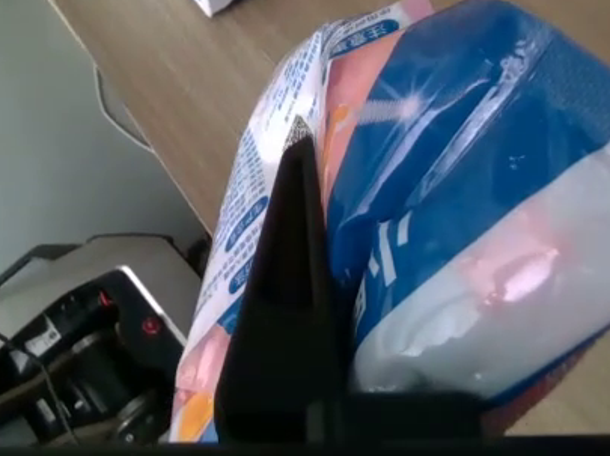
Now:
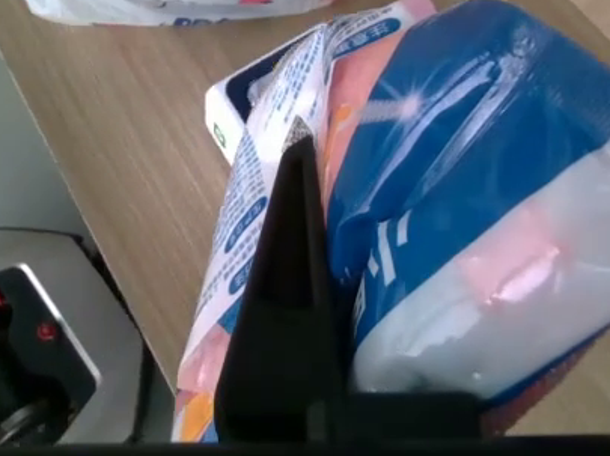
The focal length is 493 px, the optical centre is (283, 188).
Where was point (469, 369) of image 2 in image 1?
on the gripper
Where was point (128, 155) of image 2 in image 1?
out of view
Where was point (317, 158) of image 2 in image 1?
on the gripper
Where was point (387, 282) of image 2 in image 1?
on the gripper
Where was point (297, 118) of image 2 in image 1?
on the gripper
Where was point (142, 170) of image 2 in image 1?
[123, 6]
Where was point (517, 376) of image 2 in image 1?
on the gripper
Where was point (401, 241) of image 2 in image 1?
on the gripper
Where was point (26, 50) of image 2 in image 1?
out of view
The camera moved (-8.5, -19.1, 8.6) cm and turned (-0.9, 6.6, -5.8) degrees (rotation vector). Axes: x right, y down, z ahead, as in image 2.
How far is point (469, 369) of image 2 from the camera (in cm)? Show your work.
Same point in image 1: it moves with the camera, so can't triangulate
Estimated depth ~ 6.5 cm
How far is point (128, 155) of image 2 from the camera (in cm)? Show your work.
Same point in image 1: out of view, so can't triangulate
Estimated depth ~ 37.4 cm
